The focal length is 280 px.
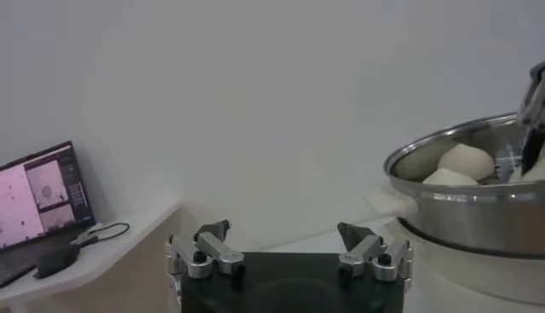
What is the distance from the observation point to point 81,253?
579 millimetres

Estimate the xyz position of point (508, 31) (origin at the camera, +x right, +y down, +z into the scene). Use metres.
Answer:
(0.518, -0.279, 0.611)

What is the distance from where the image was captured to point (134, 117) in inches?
29.55

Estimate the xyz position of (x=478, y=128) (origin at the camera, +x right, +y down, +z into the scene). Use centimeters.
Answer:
(33.4, -4.8, 45.4)

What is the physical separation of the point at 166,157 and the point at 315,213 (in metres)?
0.429

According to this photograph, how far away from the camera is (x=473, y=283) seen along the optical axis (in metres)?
0.305

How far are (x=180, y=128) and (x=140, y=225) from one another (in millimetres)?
260

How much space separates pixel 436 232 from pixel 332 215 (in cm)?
43.4

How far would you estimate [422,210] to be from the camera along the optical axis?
1.035 feet

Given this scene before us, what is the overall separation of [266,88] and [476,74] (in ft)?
1.595

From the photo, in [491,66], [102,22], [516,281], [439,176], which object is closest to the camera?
[516,281]

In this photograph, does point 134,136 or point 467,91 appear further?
point 134,136

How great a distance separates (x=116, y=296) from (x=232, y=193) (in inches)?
20.58

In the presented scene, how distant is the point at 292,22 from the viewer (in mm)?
660

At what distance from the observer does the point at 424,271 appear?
38.2cm

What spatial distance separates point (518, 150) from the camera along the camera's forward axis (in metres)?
0.431

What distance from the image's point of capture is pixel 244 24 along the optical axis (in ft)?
2.210

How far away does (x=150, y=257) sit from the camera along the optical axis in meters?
0.827

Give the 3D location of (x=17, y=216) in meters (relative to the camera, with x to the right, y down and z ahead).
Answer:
(-0.742, 0.169, 0.803)

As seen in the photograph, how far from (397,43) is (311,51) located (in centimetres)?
19.8

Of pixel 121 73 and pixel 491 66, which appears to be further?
pixel 121 73

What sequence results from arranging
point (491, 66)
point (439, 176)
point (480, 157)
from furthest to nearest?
1. point (491, 66)
2. point (480, 157)
3. point (439, 176)

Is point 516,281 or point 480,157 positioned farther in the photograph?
point 480,157
